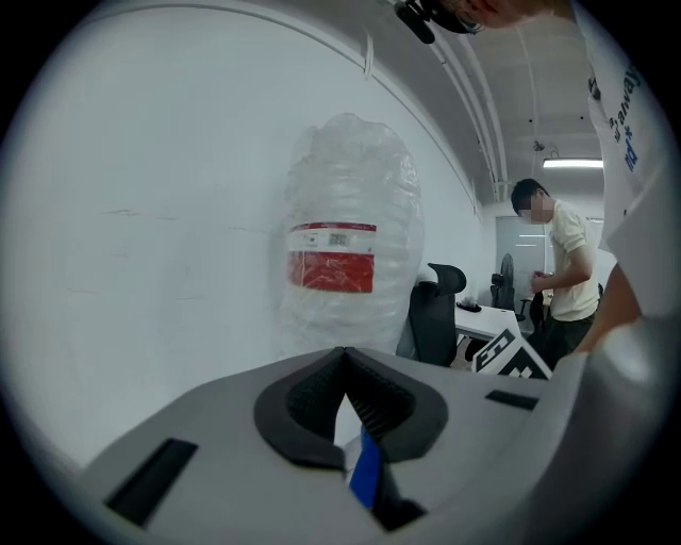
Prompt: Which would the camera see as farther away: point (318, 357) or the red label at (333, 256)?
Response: The red label at (333, 256)

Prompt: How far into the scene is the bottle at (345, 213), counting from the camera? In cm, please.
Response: 19.2 cm

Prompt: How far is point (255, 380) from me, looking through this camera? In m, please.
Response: 0.061 m

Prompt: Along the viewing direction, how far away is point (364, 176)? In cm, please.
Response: 18.5 cm

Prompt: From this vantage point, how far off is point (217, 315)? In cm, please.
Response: 27.0 cm

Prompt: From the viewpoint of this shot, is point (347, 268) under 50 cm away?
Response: Yes

